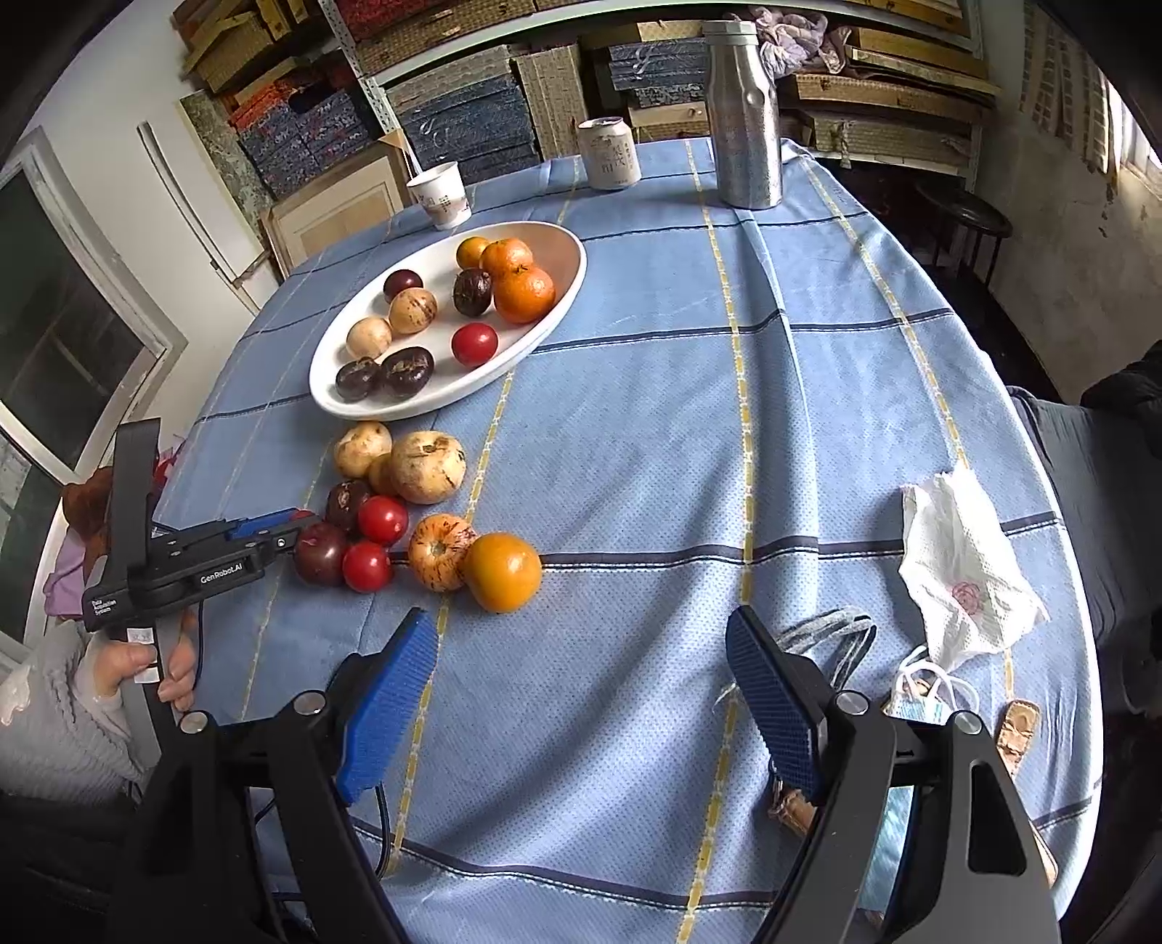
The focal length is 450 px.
### In a camera frame with z pointing forward, is the z-offset from the paper cup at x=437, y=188 to the orange fruit at x=502, y=565 negative or positive?
negative

### In a depth map from this camera where larger values mean farther, would the orange fruit at x=502, y=565 have a smaller value than the paper cup?
yes

